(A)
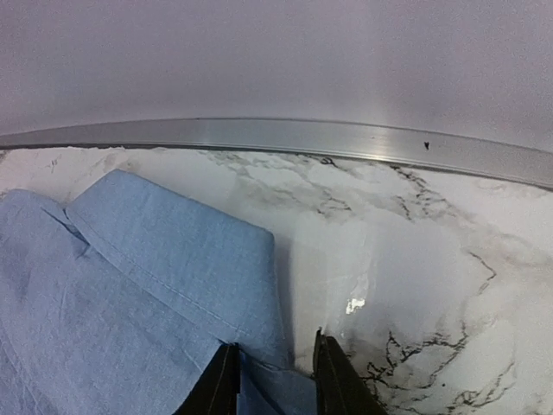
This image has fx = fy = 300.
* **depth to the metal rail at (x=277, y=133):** 15.6 centimeters
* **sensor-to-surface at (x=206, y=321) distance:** 10.3 centimeters
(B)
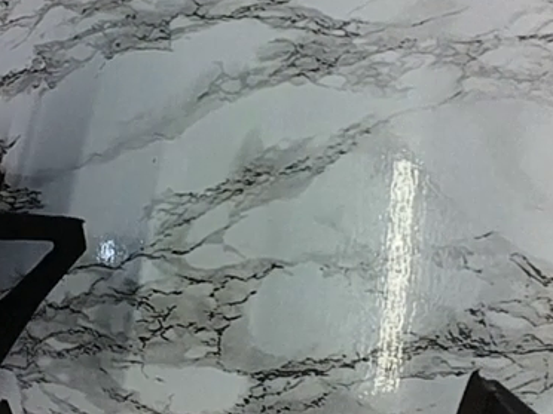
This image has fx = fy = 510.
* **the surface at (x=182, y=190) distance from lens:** 25.9 centimeters
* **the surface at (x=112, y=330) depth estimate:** 25.0 centimeters
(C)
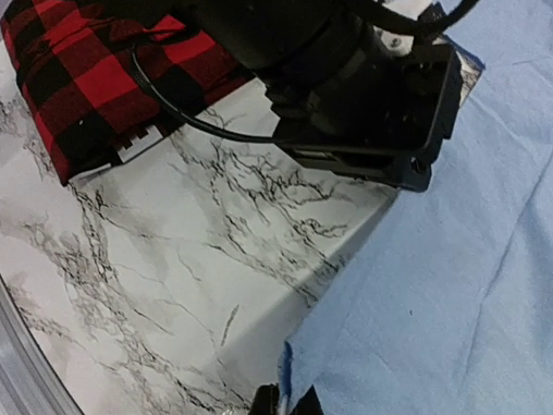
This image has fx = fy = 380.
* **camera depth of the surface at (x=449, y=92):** 15.7 centimeters
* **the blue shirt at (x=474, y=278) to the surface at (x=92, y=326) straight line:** 26.4 centimeters
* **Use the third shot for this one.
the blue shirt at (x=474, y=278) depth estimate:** 23.1 centimeters
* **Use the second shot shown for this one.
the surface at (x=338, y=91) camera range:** 24.8 centimeters
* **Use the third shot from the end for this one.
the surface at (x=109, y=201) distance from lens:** 14.1 centimeters
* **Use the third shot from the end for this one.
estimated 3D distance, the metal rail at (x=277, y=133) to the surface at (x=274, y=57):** 4.4 centimeters
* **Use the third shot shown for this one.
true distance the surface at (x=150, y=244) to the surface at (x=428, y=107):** 19.3 centimeters
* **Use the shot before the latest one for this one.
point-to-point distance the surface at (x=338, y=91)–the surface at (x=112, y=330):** 16.7 centimeters
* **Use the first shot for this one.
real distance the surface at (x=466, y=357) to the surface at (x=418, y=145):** 9.5 centimeters
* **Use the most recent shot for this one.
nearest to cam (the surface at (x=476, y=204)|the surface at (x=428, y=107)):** the surface at (x=428, y=107)
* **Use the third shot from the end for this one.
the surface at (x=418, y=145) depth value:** 12.8 centimeters
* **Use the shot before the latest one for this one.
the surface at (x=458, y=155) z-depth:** 22.4 centimeters
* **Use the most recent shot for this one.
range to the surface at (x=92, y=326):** 22.7 centimeters
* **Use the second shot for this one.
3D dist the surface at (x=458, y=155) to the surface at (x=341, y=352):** 10.2 centimeters
